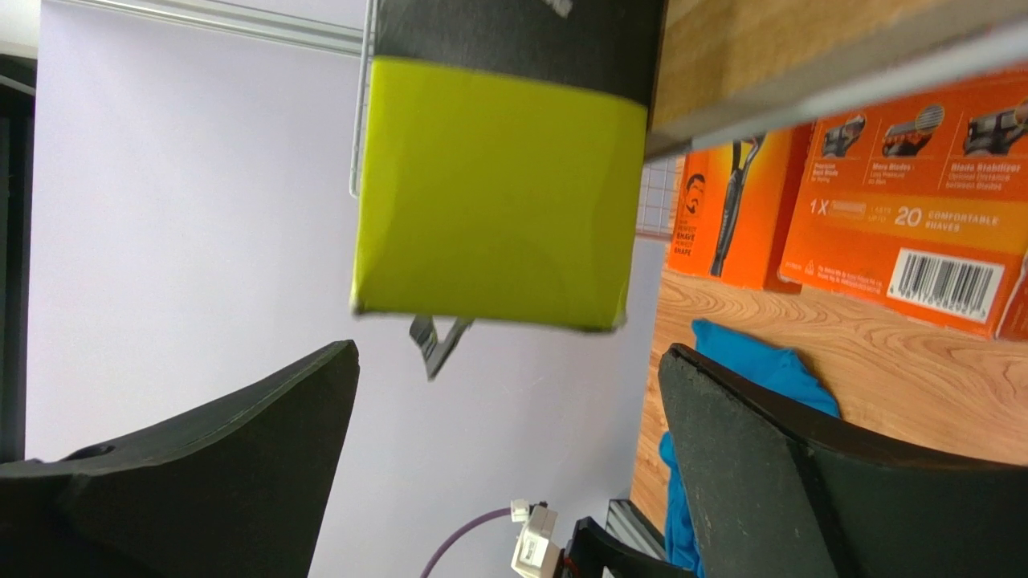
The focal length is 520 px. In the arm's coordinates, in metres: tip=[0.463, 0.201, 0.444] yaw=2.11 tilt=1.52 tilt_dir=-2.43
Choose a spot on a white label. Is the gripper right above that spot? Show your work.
White label: pixel (948, 283)
Spot straight below the gripper: (901, 389)
Offset right in the picture ≈ 0.029 m
Offset up in the picture ≈ 0.028 m
Picture right, in the arm's axes = (cos(yaw), sin(yaw)) = (cos(2.11), sin(2.11)) = (-0.513, 0.858)
Picture up, in the arm's axes = (-sin(yaw), cos(yaw)) = (-0.858, -0.513)
Move = offset right × picture right + offset up × picture up = 0.029 × (-0.513, 0.858) + 0.028 × (-0.858, -0.513) = (-0.039, 0.011) m
New position = tip + move = (0.463, 0.201) + (-0.039, 0.011) = (0.424, 0.212) m
Distance to move = √((-0.039)² + 0.011²) = 0.041 m
Lined up (within 0.02 m)? 0.041 ≥ 0.02, so no
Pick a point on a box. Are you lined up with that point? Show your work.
Box: pixel (740, 177)
Spot straight below the gripper: (901, 389)
Offset right in the picture ≈ -0.045 m
Offset up in the picture ≈ 0.137 m
Picture right, in the arm's axes = (cos(yaw), sin(yaw)) = (cos(2.11), sin(2.11)) = (-0.513, 0.858)
Picture up, in the arm's axes = (-sin(yaw), cos(yaw)) = (-0.858, -0.513)
Move = offset right × picture right + offset up × picture up = -0.045 × (-0.513, 0.858) + 0.137 × (-0.858, -0.513) = (-0.094, -0.109) m
New position = tip + move = (0.463, 0.201) + (-0.094, -0.109) = (0.369, 0.092) m
Distance to move = √((-0.094)² + (-0.109)²) = 0.144 m
Lined up (within 0.02 m)? 0.144 ≥ 0.02, so no
